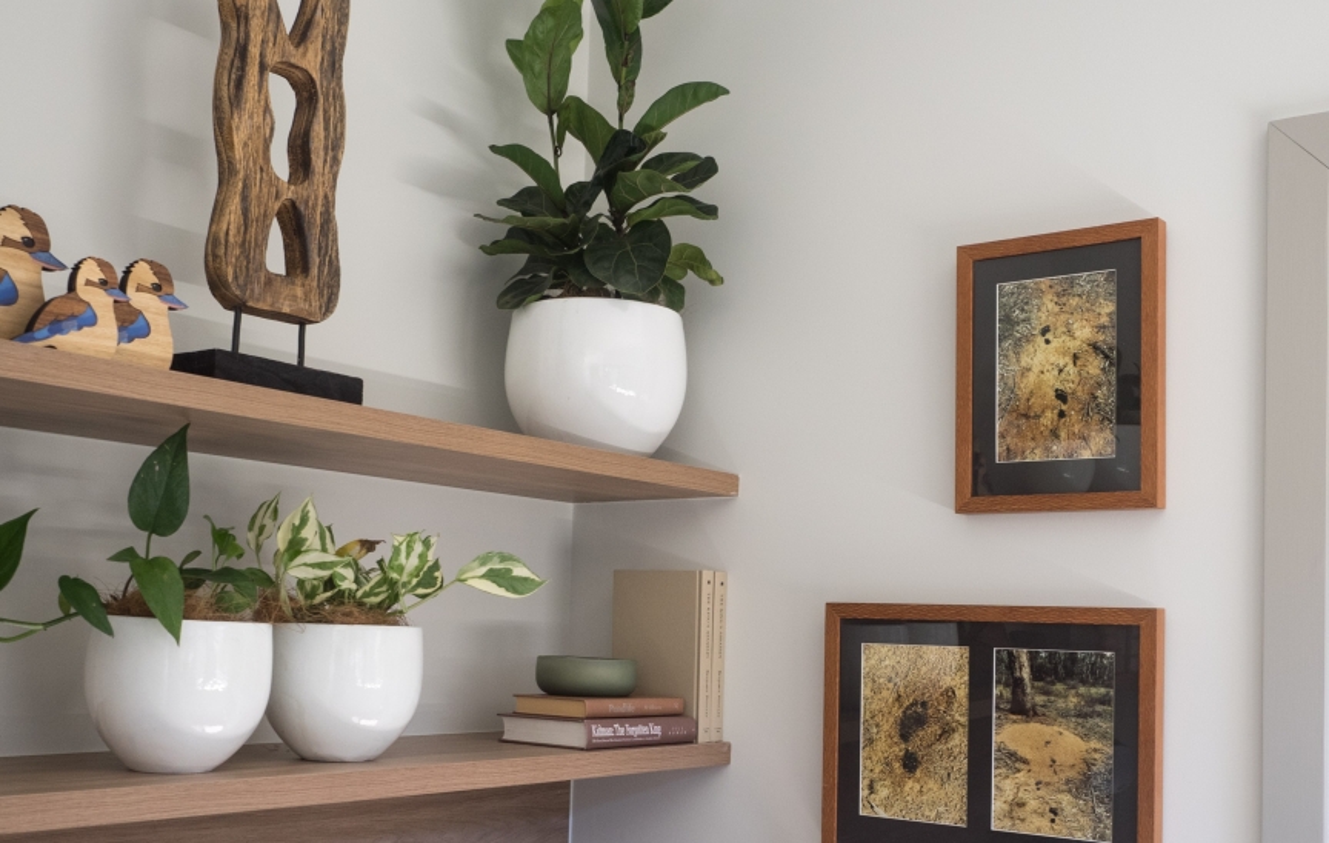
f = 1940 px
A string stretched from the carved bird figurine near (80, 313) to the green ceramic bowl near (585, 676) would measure 2.5 feet.
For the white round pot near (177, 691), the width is 0.6 feet.
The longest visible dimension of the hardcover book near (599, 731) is 0.7 feet.
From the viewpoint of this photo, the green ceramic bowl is 7.4 feet away.
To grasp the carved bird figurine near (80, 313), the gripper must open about 0.3 feet.
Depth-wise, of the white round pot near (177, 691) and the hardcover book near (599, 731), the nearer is the white round pot.
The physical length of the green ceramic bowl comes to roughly 0.4 feet.
